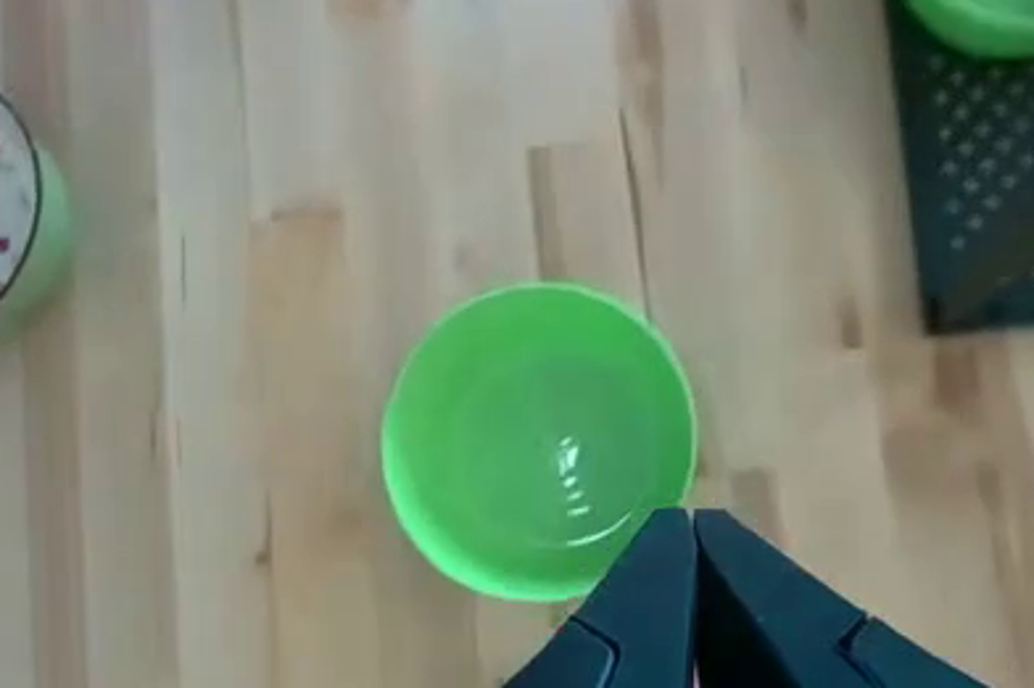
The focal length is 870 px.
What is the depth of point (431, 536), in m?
0.327
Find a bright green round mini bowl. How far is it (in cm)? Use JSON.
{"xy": [539, 415], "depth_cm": 36.5}
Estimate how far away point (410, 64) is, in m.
0.396
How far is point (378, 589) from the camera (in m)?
0.365
